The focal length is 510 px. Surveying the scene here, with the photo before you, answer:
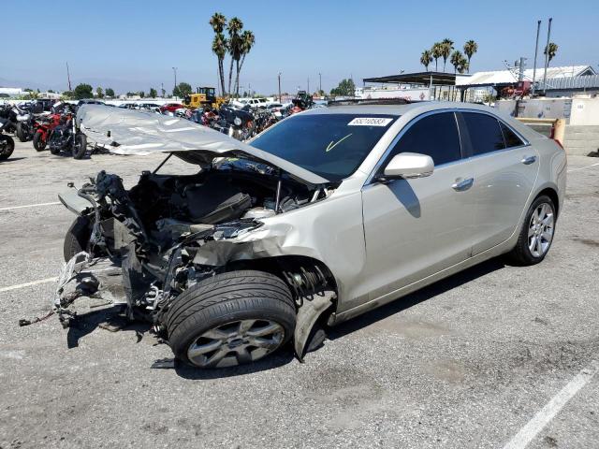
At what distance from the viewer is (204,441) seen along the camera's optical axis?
2.54 m

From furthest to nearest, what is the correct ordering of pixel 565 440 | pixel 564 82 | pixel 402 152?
pixel 564 82 > pixel 402 152 > pixel 565 440

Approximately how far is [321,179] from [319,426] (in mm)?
1505

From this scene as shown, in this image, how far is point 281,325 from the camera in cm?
299

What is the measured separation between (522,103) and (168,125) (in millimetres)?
25039

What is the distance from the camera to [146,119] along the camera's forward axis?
3.52 metres

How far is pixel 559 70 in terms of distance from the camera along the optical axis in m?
69.4

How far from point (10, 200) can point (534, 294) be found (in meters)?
7.90

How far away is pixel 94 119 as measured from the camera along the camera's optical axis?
11.3 feet

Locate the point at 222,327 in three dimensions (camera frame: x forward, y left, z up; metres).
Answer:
(2.91, 0.44, -0.59)

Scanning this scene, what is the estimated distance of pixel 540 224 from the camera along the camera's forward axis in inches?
195

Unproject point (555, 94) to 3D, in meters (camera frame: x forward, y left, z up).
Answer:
(58.16, -29.01, 14.79)

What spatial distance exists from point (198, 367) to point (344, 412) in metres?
0.89

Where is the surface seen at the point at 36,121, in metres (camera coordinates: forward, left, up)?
(17.09, 8.78, 3.44)

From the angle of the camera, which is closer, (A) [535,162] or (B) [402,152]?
(B) [402,152]

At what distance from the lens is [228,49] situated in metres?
65.2

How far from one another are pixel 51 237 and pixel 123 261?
3491 millimetres

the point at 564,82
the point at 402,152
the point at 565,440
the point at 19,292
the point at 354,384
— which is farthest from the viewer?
the point at 564,82

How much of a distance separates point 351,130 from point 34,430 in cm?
280

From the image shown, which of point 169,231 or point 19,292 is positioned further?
point 19,292

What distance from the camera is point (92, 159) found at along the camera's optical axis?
14164 mm

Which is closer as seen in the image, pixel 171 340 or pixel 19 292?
pixel 171 340

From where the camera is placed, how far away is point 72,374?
10.3 feet
